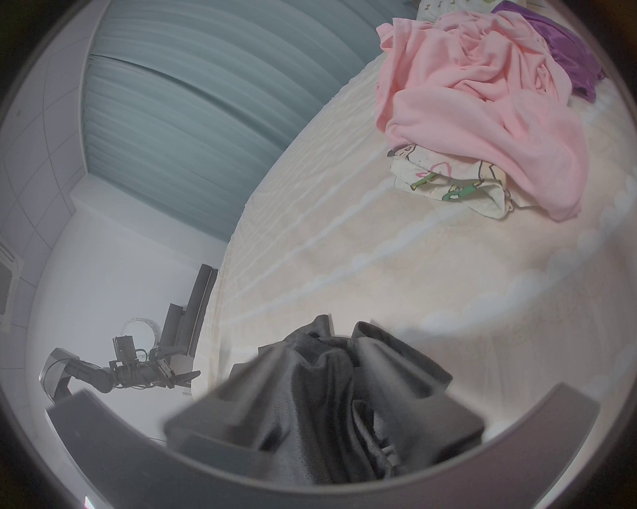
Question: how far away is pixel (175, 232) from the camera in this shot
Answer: Somewhere near 1.924 meters.

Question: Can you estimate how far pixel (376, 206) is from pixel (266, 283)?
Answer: Just about 0.255 meters.

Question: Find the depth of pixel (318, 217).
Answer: That's 0.278 meters.

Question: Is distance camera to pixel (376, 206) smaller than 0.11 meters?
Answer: no

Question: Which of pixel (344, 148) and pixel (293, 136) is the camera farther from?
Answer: It would be pixel (293, 136).

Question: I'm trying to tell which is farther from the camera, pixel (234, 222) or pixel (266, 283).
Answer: Pixel (234, 222), it's more distant.

